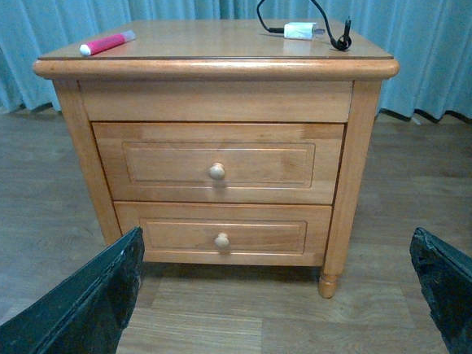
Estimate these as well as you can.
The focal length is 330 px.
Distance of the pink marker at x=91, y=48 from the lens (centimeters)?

44 cm or so.

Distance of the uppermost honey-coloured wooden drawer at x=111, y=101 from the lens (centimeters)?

46 cm or so.

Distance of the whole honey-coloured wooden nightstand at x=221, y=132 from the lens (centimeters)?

48 cm or so.

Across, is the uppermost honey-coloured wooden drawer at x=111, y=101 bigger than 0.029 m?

yes

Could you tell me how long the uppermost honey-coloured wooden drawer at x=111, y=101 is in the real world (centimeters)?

It's about 38 cm long.

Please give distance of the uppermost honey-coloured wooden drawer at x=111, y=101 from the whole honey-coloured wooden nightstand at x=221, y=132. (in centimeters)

The distance is about 16 cm.

